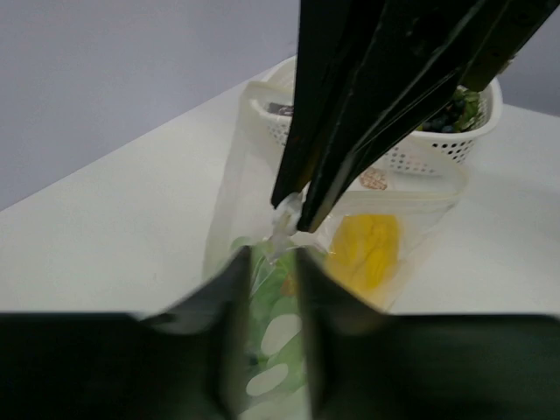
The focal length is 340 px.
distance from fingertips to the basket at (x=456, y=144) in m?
approx. 0.374 m
